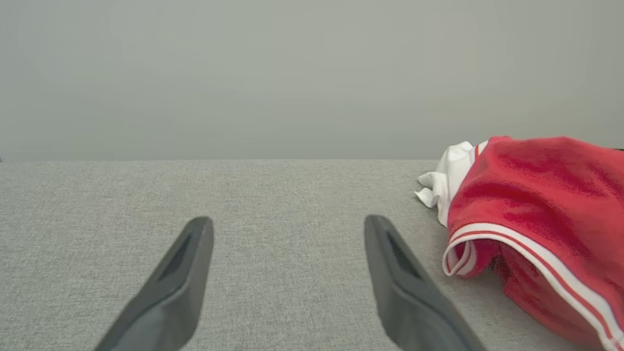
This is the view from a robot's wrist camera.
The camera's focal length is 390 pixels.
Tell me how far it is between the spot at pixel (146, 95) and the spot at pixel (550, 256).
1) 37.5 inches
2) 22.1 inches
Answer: 2
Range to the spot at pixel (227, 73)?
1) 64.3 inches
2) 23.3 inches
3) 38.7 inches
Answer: 2
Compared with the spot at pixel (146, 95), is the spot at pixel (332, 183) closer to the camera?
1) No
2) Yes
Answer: 2
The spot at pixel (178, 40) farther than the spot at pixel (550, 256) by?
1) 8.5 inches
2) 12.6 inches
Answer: 2
